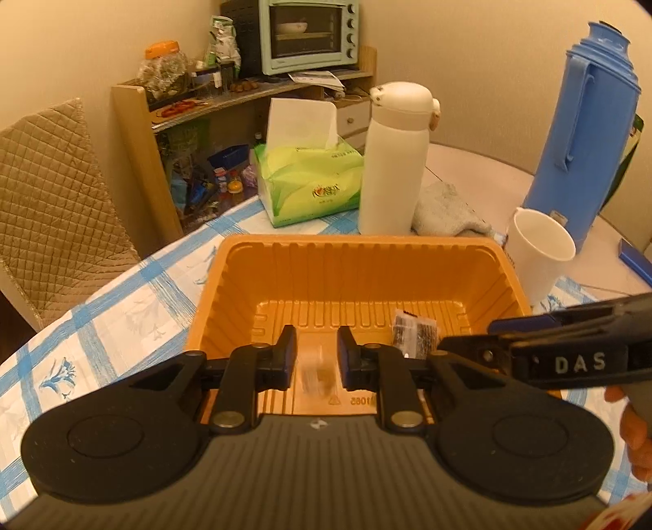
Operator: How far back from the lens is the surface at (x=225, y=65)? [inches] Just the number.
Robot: 30.1
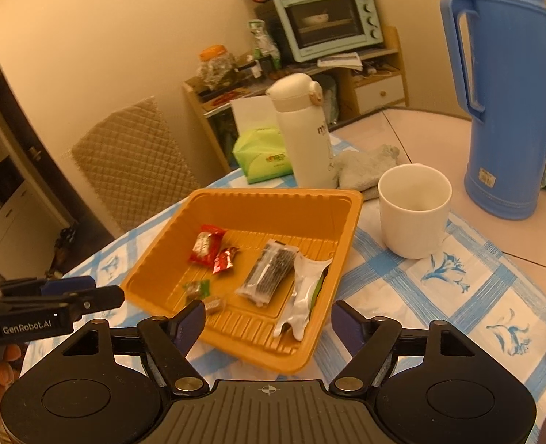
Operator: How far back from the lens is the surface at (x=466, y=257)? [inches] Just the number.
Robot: 10.4
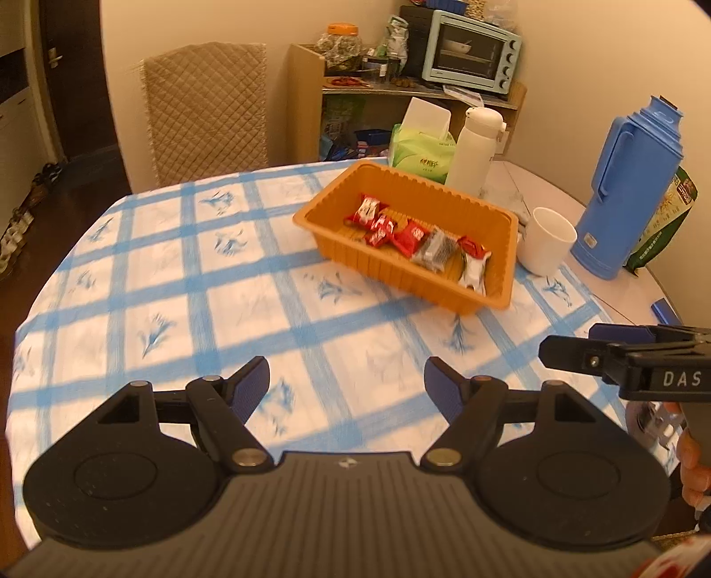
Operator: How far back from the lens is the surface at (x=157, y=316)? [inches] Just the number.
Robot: 13.8
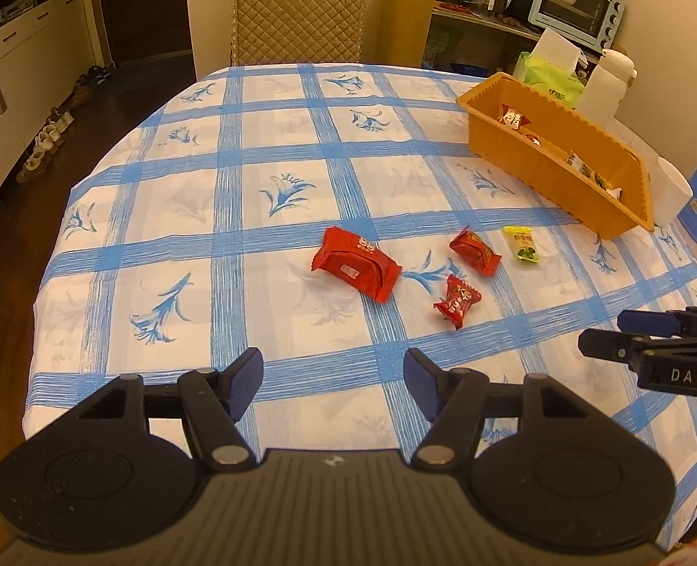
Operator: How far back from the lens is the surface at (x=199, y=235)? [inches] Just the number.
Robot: 11.1
